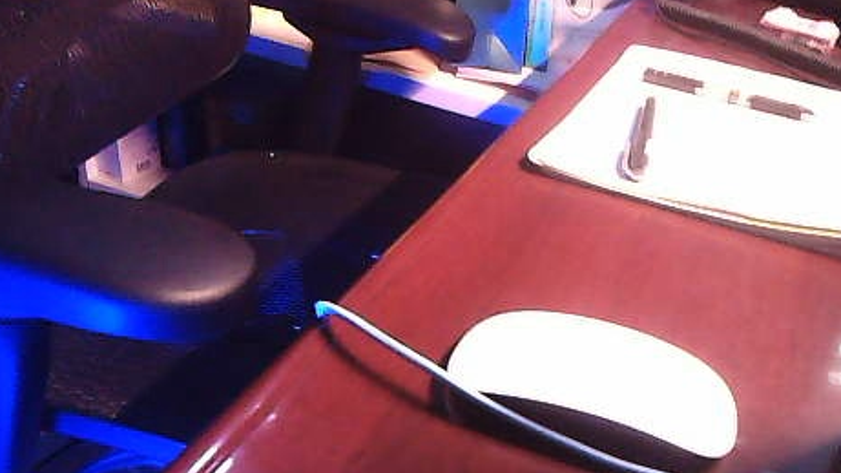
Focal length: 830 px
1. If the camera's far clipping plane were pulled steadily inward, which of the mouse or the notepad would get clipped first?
The notepad.
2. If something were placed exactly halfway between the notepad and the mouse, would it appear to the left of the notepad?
Yes.
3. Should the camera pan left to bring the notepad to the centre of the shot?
No.
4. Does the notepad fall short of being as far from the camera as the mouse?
No.
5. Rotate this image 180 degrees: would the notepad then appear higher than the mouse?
No.
